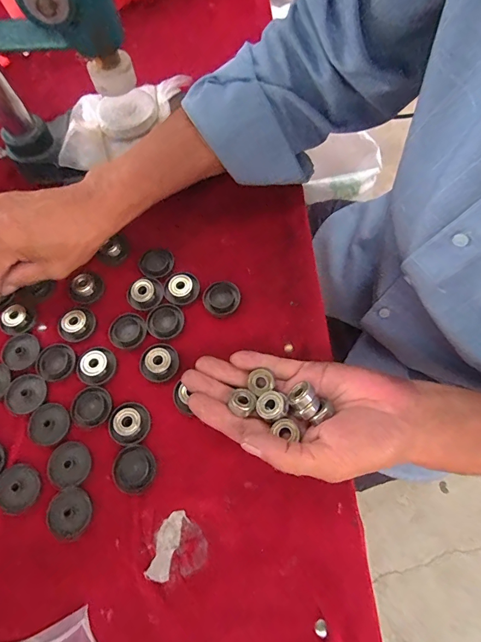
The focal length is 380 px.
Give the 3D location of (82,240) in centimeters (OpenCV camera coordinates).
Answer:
(-13.2, -6.8, 32.2)

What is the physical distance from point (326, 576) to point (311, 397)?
127 mm

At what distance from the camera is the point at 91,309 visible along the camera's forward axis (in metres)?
0.353

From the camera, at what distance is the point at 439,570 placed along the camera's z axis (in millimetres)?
882

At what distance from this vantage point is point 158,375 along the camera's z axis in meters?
0.326

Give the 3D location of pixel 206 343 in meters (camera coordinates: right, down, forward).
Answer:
(-0.030, 0.020, 0.338)

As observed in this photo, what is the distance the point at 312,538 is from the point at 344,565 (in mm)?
27

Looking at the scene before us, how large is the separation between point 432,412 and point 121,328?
10.14 inches

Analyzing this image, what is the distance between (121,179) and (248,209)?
13.0 centimetres

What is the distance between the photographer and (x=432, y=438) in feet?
0.830

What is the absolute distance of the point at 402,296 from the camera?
1.355 ft

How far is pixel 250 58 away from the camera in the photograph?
330mm

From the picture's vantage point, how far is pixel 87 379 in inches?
12.89

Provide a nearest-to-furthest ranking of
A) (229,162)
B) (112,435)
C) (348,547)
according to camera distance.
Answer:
(348,547) → (112,435) → (229,162)

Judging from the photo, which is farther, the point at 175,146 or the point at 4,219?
the point at 175,146

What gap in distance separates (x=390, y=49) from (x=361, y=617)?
408 mm

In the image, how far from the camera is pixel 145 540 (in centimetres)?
28.3

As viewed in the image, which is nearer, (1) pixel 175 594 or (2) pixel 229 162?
(1) pixel 175 594

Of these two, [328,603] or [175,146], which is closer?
[328,603]

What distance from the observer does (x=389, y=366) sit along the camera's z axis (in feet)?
1.481

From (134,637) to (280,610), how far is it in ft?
0.330

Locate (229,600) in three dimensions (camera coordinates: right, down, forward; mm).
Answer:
(-8, 197, 271)

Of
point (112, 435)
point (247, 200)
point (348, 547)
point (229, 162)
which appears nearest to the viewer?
point (348, 547)
